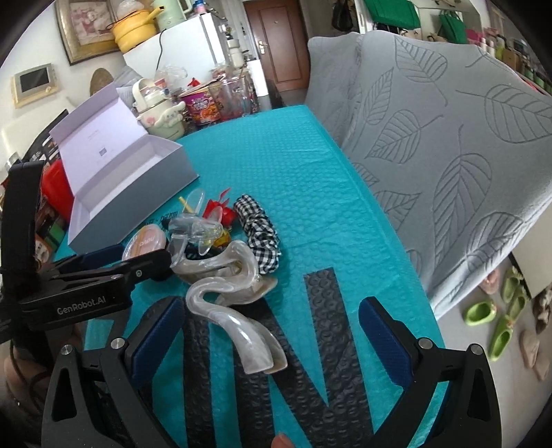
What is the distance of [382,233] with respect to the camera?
16.1 centimetres

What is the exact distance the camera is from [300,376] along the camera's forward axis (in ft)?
0.38

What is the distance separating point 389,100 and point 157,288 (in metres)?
0.45

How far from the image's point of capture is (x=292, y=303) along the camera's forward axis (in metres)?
0.15

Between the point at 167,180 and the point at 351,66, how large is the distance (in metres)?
0.59

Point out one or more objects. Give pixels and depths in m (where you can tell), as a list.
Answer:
- checked scrunchie (259, 227): 0.163 m
- pearly wavy hair clip (234, 325): 0.115 m
- red container (55, 186)

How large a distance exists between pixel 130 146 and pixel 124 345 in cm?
45.5

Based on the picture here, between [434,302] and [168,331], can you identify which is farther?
[434,302]

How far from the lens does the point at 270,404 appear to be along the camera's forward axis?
10.6 cm

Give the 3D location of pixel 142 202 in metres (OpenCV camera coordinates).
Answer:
(-0.177, -0.045, 0.252)

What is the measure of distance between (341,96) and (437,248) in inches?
21.23

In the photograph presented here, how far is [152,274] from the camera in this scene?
0.14 metres

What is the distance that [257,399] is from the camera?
110 millimetres

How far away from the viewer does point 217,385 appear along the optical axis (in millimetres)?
121

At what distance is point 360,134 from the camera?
0.37 metres

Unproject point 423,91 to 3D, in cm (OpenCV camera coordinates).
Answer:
(23.8, -22.5, 20.9)

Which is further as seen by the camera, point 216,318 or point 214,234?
point 214,234

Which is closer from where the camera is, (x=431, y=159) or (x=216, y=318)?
(x=216, y=318)
